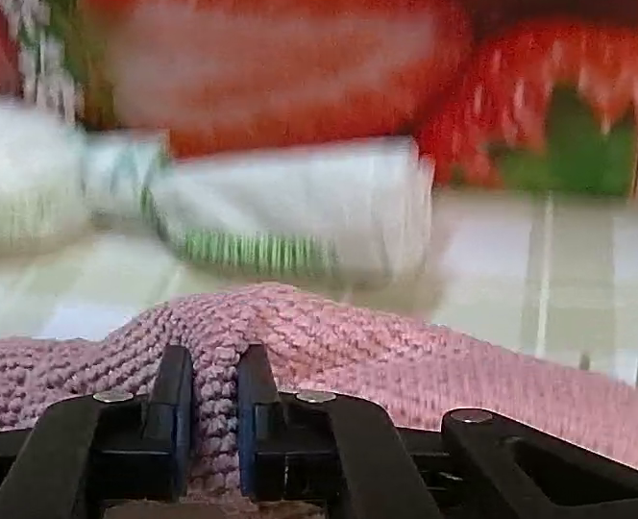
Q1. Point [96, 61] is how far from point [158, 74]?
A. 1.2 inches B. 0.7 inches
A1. A.

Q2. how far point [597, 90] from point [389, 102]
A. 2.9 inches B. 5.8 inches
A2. A.

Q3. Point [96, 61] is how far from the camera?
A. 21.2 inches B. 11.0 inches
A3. B.

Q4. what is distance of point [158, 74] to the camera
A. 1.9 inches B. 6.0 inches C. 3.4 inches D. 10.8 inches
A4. D.

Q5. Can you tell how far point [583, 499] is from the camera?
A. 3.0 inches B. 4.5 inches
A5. A.

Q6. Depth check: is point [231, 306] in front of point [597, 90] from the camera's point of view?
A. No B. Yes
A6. B.

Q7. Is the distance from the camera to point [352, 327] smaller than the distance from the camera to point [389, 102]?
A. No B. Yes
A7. B.

